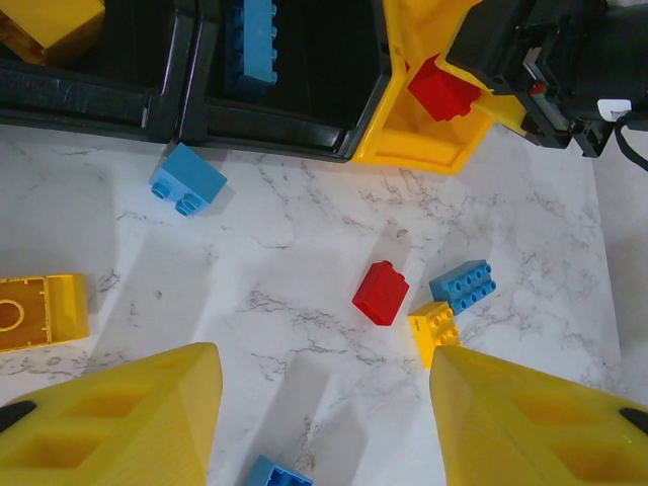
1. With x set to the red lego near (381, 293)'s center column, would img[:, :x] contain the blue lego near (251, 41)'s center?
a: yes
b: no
a
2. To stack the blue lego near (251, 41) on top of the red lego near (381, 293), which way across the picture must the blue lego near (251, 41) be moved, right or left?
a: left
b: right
b
